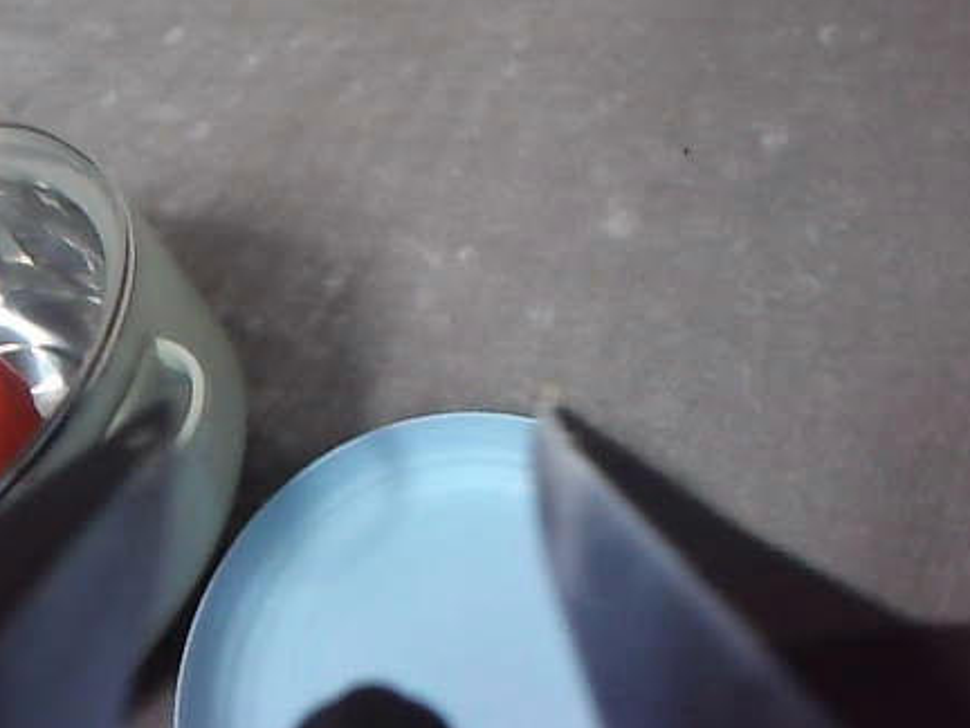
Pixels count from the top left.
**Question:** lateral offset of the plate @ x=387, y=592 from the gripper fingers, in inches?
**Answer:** right by 0.5 inches

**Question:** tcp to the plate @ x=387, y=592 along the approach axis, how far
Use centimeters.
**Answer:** ~20.5 centimeters

